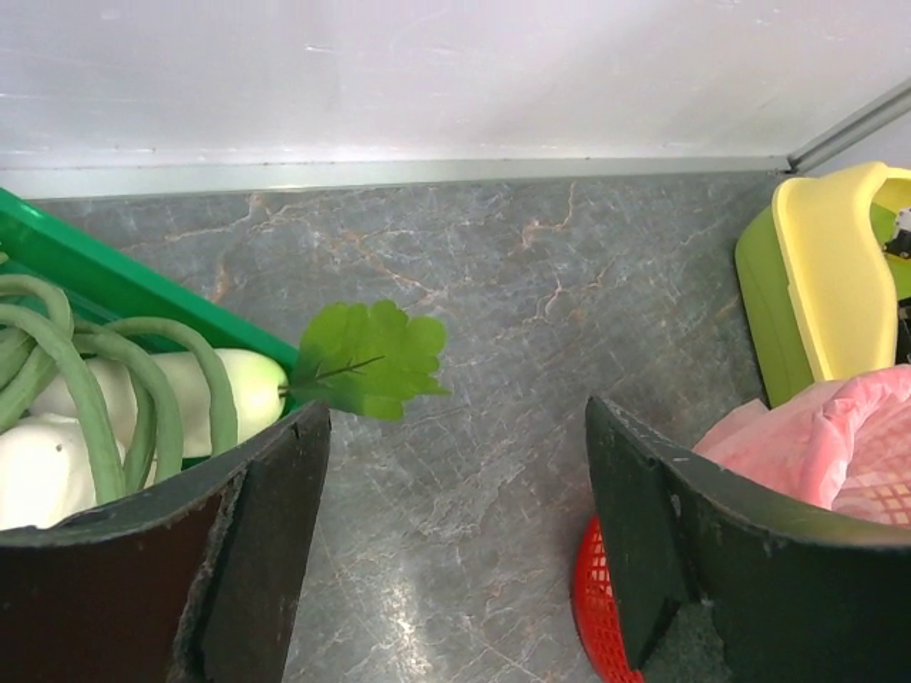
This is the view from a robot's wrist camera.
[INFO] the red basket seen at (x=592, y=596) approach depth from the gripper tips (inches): 1.3
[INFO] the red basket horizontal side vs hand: right
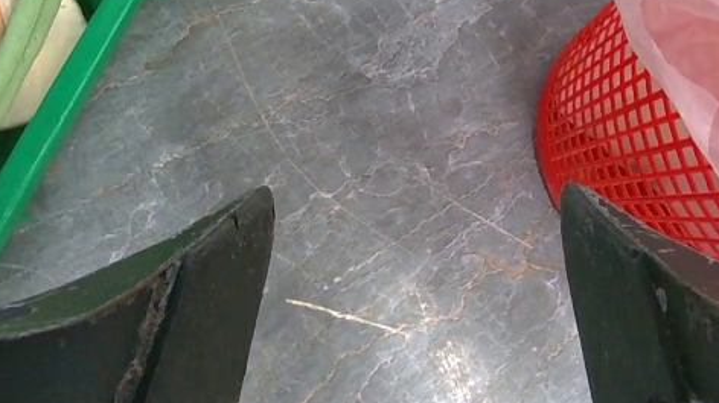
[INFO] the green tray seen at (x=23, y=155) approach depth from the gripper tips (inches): 2.3
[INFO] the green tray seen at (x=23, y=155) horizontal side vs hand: left
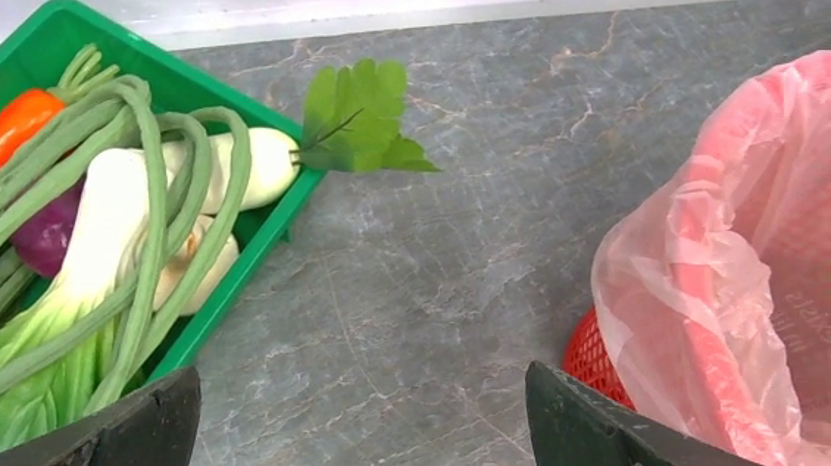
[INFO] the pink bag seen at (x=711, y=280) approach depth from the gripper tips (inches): 2.6
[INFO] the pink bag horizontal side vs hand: right
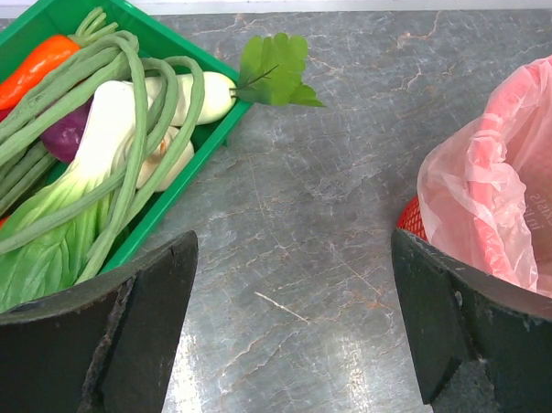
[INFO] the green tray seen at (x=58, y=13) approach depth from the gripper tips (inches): 12.7
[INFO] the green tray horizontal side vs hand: left
